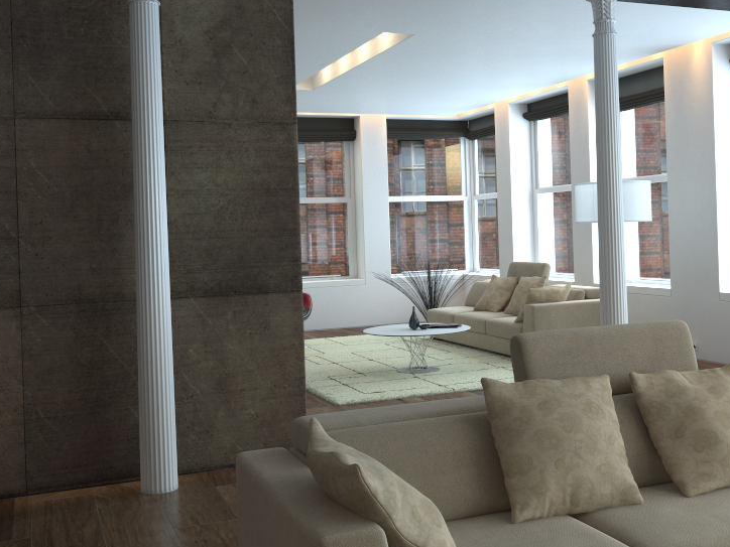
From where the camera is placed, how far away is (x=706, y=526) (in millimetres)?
2773

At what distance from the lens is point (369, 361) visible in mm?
9229

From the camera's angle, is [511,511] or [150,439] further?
[150,439]

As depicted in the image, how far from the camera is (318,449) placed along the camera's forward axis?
2.57 metres

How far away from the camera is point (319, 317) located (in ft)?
41.1

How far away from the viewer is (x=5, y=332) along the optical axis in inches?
191

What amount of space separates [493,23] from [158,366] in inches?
158

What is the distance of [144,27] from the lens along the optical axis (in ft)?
15.6

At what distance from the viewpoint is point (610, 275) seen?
5796mm

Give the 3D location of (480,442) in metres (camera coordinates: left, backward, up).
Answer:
(-0.39, -3.06, -0.58)

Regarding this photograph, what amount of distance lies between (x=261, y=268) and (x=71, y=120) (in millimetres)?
1325

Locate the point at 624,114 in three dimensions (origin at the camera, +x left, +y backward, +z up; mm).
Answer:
(-2954, -9953, 1812)

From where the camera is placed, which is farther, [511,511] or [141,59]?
[141,59]

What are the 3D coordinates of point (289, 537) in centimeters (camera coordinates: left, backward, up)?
(20, -248, -72)

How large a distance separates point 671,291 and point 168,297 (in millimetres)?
5698

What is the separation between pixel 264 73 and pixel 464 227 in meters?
8.61

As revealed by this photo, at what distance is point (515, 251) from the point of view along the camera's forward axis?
38.7 ft

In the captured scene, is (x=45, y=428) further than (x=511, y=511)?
Yes

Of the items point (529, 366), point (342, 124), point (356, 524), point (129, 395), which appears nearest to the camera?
point (356, 524)

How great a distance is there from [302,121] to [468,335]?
14.5 ft

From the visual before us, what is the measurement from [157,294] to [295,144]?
1235 mm

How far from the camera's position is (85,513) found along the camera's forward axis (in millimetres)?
4553

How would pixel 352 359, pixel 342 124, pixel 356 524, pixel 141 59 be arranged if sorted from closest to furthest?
pixel 356 524, pixel 141 59, pixel 352 359, pixel 342 124
